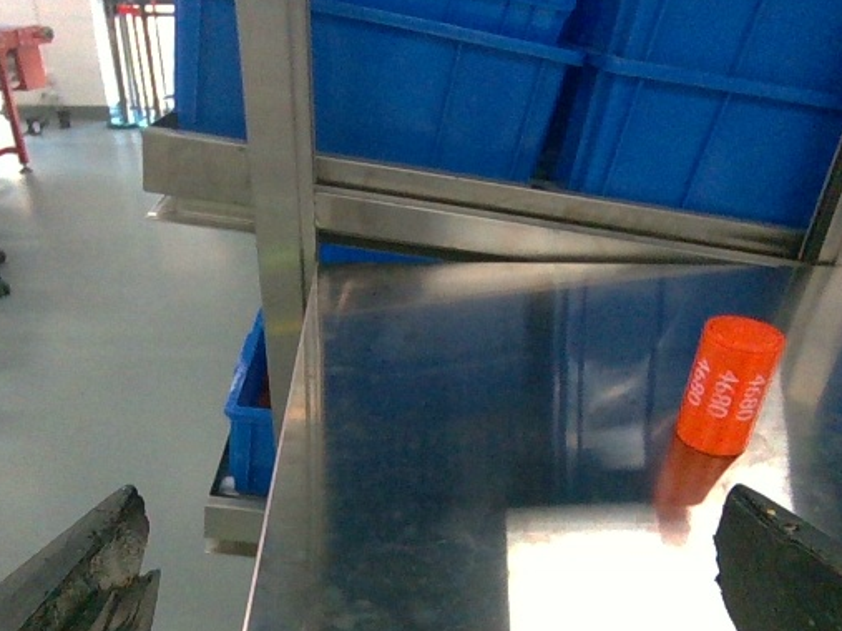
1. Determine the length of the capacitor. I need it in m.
0.096
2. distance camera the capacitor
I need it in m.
0.423
